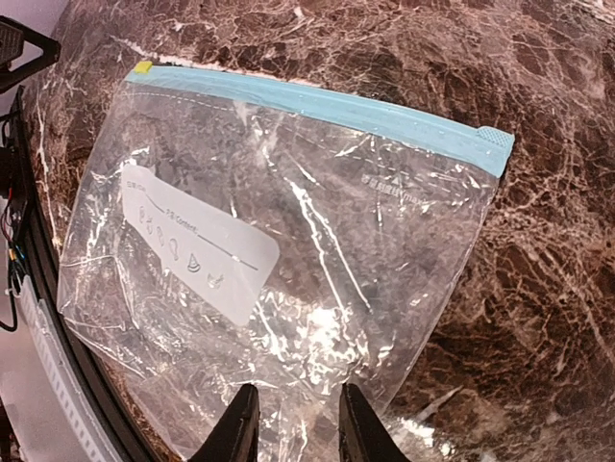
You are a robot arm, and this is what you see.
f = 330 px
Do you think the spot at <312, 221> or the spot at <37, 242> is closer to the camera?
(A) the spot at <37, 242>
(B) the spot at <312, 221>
B
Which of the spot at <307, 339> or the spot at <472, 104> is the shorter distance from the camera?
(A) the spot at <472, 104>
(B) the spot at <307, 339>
A
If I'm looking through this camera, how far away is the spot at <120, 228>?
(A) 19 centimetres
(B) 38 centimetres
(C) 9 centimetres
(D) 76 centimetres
A
